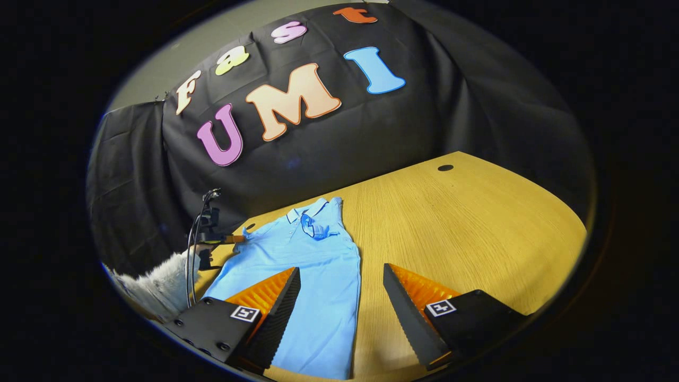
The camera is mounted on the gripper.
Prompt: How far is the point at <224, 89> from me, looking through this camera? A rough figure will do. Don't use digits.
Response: Five hundred twenty-eight millimetres

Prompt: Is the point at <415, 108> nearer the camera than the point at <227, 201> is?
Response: Yes

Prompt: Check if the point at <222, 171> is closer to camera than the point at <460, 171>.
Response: No

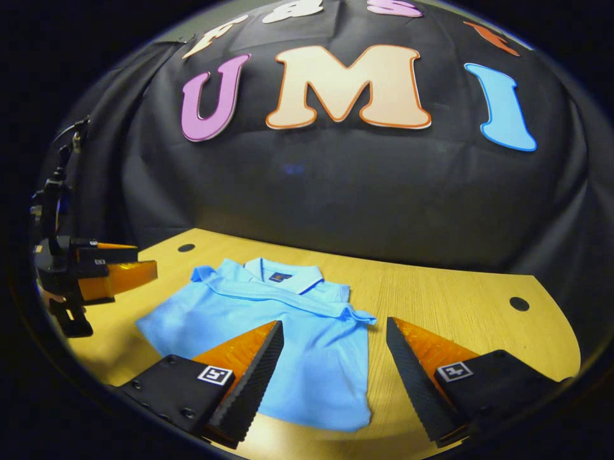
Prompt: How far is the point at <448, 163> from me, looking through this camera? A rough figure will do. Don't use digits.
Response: Three hundred twenty-one millimetres

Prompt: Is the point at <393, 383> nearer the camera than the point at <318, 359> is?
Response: Yes

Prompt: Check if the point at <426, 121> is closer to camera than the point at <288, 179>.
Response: Yes

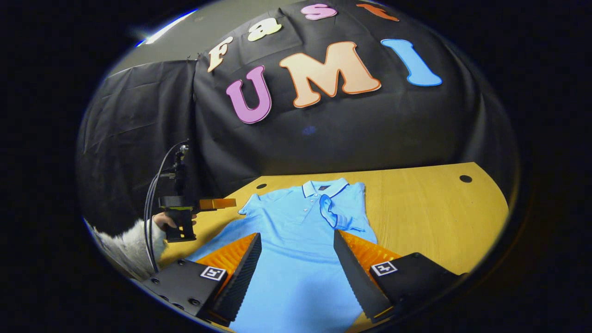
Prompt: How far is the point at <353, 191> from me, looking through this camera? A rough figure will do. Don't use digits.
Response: Four hundred fifteen millimetres

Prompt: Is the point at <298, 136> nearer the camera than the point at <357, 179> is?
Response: No

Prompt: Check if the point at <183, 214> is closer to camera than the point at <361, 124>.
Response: Yes

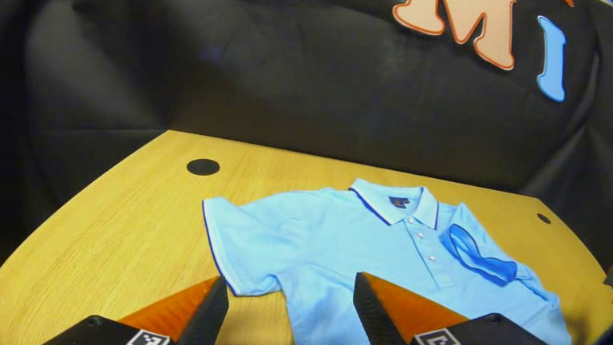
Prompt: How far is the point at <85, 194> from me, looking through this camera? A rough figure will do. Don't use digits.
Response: Two hundred fifty-two millimetres

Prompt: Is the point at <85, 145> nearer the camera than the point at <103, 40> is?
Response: No

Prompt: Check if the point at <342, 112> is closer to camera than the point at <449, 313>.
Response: No

